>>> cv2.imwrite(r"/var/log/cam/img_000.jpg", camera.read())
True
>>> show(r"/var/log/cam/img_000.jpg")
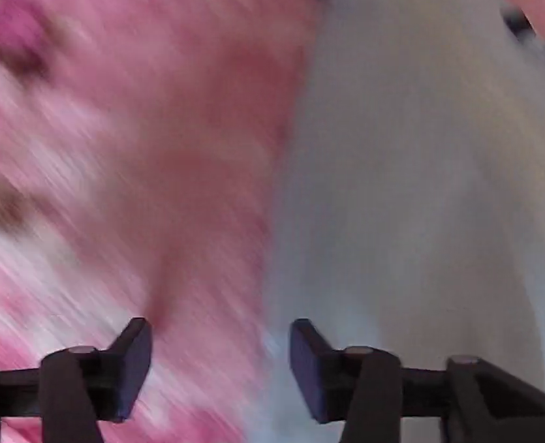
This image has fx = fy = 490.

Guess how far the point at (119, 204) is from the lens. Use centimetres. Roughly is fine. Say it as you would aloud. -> Seventeen centimetres
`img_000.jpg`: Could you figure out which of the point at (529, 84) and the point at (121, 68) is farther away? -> The point at (529, 84)
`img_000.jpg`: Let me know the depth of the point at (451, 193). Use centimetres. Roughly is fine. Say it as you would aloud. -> Twenty-seven centimetres
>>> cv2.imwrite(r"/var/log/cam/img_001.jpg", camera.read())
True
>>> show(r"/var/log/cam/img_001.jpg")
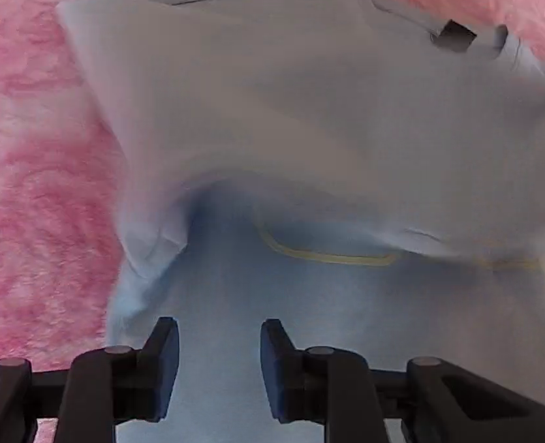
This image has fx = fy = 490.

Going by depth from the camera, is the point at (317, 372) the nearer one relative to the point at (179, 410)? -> Yep
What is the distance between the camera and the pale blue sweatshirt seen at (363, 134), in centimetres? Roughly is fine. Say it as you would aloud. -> Twenty-seven centimetres
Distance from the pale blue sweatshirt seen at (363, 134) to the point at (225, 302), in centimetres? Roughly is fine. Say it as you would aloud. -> Thirteen centimetres
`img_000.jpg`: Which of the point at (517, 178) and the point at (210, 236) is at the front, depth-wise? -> The point at (210, 236)
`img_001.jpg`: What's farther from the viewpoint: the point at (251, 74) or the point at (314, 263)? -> The point at (251, 74)
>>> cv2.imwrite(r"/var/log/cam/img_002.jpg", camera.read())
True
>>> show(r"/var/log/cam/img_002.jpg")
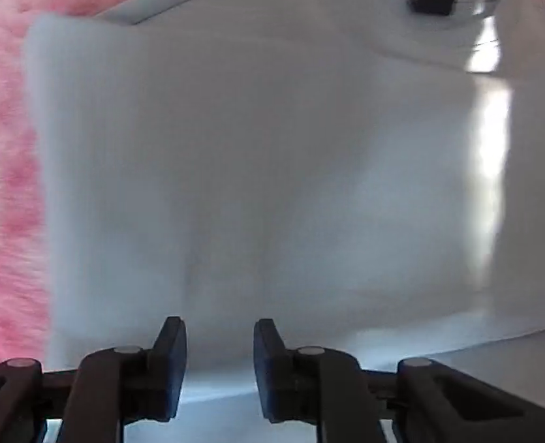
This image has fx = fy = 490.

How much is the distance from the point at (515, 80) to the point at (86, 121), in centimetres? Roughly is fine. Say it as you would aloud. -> Twenty-three centimetres
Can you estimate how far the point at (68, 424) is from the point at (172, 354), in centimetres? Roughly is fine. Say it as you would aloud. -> Four centimetres
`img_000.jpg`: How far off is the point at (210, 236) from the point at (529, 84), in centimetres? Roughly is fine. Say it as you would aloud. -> Forty-one centimetres
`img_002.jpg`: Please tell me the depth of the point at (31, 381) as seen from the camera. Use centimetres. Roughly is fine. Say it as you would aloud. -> Eight centimetres
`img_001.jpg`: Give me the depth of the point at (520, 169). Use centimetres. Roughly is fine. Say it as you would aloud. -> Twenty-nine centimetres
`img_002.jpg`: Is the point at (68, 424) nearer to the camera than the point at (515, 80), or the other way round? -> The point at (68, 424)
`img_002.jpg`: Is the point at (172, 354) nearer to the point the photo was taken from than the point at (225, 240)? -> Yep
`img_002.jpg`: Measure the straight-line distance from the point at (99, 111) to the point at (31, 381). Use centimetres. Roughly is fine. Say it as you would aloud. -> Fifteen centimetres
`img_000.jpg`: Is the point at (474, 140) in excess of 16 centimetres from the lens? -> Yep
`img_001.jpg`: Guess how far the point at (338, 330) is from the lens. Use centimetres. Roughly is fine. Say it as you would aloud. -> Twenty centimetres
